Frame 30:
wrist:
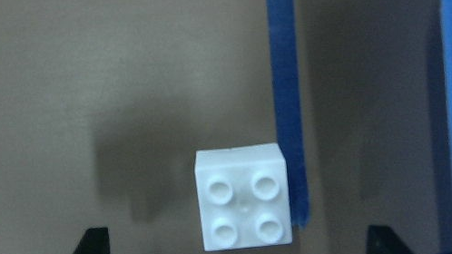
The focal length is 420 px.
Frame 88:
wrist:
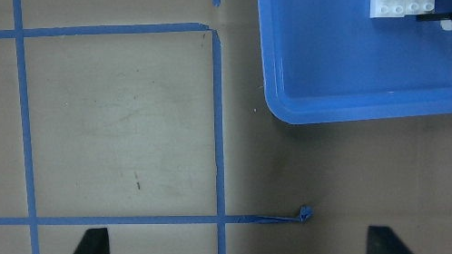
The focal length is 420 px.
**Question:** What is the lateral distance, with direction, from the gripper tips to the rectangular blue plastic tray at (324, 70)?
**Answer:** right by 4.8 inches

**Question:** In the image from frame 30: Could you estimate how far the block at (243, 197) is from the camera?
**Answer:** 5.9 inches

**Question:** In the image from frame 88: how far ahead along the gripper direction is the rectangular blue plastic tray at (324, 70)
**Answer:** 13.6 inches

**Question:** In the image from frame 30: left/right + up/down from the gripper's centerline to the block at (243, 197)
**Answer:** right by 0.0 inches, then up by 0.7 inches

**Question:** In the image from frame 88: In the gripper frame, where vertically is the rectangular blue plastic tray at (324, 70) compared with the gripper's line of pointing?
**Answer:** up by 1.2 inches

